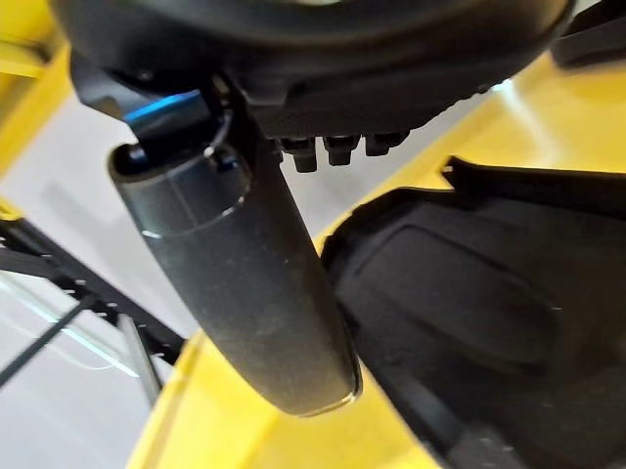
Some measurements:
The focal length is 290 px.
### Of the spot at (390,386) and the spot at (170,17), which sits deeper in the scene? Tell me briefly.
The farther one is the spot at (390,386).

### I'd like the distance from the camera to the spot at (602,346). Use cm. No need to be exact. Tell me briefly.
Roughly 12 cm.

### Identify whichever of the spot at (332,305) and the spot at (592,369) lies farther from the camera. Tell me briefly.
The spot at (592,369).

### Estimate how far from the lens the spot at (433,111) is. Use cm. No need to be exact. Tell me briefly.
Approximately 7 cm.

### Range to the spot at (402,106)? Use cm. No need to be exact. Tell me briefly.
6 cm, roughly.

